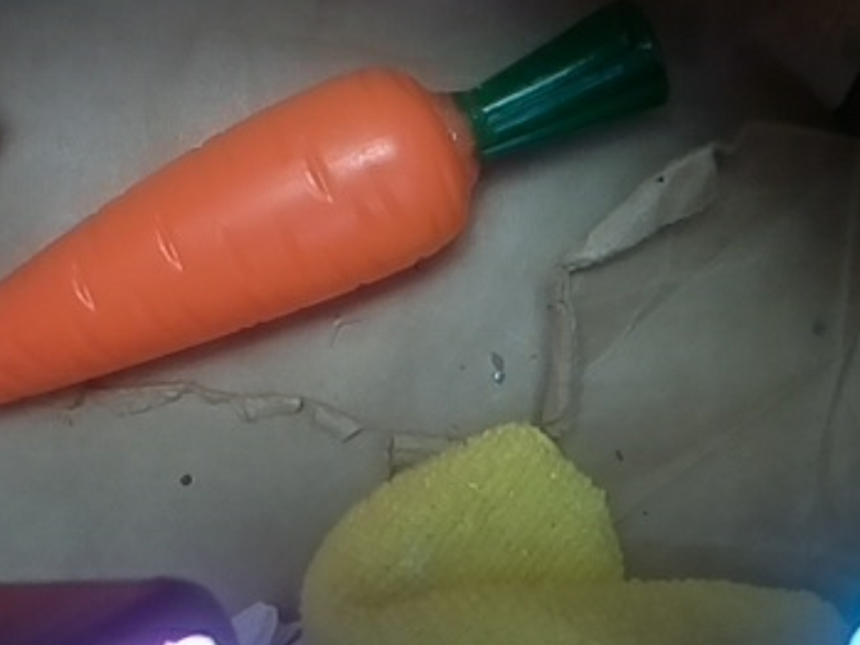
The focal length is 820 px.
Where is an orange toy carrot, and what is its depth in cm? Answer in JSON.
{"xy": [331, 190], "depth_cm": 11.2}
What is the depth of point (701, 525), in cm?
14.6
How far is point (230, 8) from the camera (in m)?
0.13
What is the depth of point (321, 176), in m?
0.11
